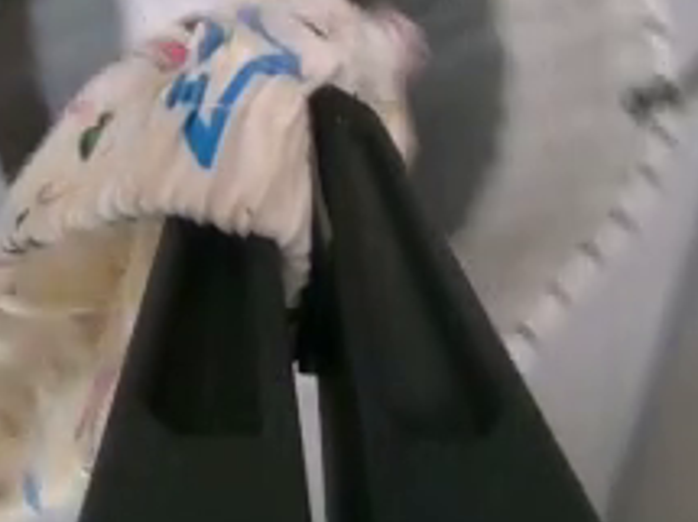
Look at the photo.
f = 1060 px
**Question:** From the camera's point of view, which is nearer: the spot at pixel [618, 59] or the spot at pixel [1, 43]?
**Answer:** the spot at pixel [618, 59]

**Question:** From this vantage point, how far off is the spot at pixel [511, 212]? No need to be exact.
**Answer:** about 0.74 meters

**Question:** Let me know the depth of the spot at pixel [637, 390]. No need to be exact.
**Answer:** about 1.35 meters

